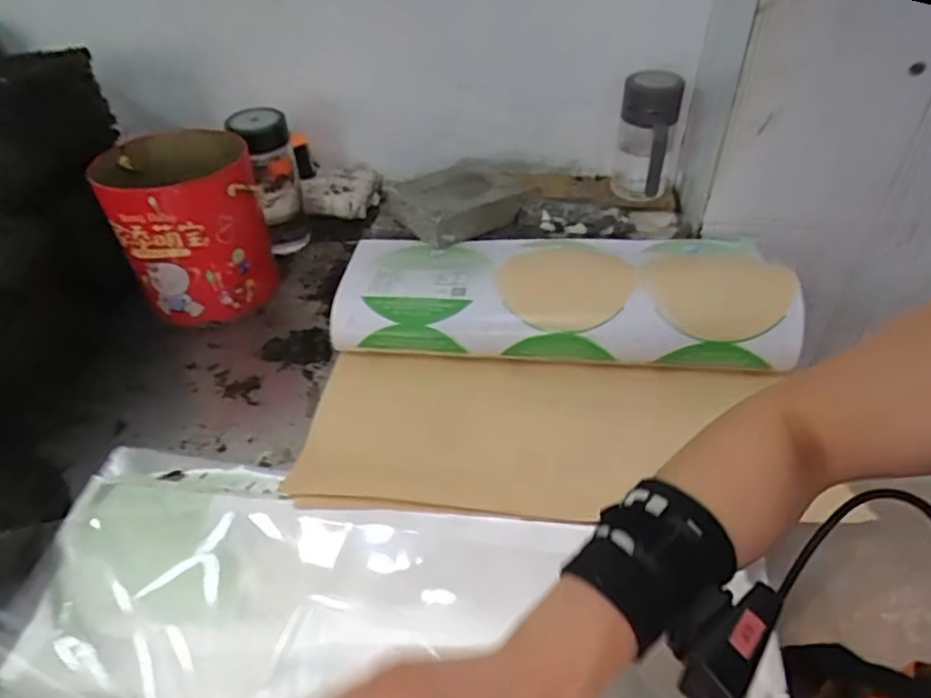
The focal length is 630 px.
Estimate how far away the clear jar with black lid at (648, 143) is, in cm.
85.9
